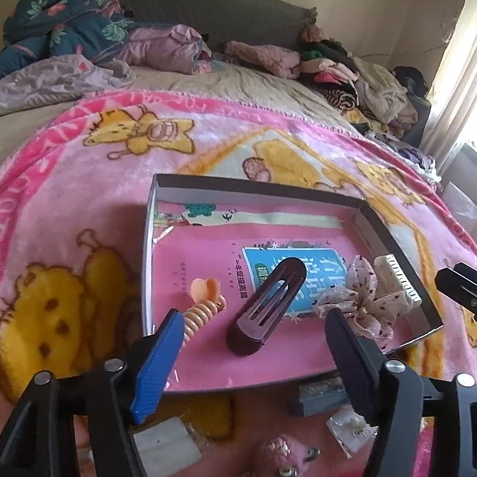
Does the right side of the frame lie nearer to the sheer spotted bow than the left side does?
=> Yes.
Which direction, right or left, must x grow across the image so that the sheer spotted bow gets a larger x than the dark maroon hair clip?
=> Right.
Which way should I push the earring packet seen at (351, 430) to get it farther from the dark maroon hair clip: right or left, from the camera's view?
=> Right.
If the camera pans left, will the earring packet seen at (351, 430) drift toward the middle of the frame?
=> No.
